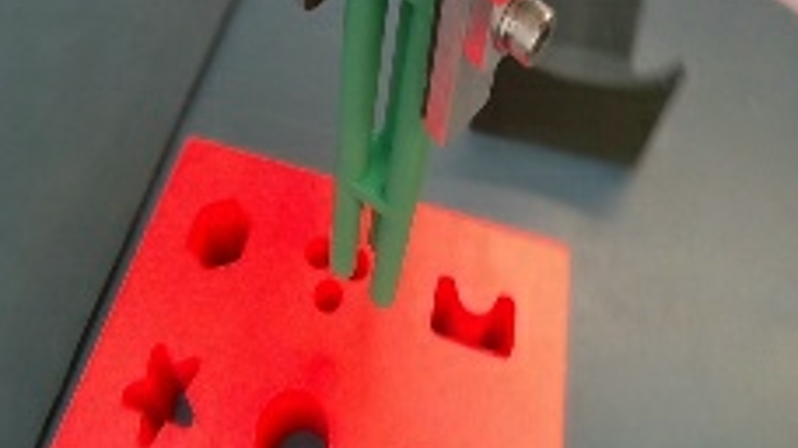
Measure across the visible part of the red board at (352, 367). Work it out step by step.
Real size ≈ 23.6 cm
Opposite edges: (89, 367), (565, 367)
Size in the image = 565 - 89 = 476 px
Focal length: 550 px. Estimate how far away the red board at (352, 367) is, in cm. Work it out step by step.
Depth = focal length * real size / size in the image = 550 * 23.6 / 476 = 27.3 cm
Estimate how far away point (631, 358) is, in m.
0.323
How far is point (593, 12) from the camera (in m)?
0.426
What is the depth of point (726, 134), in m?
0.400
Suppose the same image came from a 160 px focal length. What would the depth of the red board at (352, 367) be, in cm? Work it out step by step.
Depth = focal length * real size / size in the image = 160 * 23.6 / 476 = 7.9 cm
